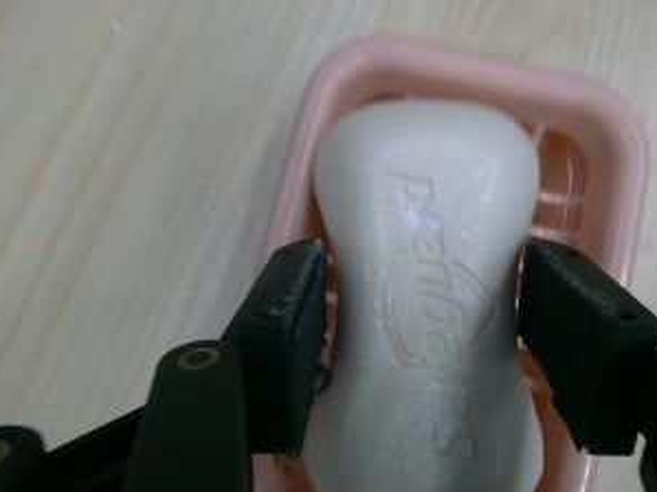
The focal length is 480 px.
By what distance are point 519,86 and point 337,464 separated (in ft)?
0.30

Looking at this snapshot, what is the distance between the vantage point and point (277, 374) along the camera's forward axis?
0.07 metres

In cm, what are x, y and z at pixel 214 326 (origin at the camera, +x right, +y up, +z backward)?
(-3.3, -2.4, -14.5)

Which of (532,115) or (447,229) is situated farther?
(532,115)

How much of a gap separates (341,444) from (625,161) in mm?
91

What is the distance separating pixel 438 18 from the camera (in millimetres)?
146

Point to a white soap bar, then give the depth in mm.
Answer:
[427, 269], 79 mm

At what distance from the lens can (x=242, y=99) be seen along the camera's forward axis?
0.494 ft

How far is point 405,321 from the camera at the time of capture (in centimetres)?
7.9

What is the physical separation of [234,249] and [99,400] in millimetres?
59

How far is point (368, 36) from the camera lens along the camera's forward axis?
0.487 feet

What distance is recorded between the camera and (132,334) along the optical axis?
0.15m

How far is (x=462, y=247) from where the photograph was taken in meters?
0.08

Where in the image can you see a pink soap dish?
(620, 181)

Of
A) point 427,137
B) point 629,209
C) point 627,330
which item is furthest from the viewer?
point 629,209

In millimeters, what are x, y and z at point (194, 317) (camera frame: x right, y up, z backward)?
(-39, -21, -146)

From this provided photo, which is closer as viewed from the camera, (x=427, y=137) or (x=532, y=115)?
(x=427, y=137)

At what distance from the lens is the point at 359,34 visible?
149mm

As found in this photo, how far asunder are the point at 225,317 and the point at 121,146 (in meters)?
0.06
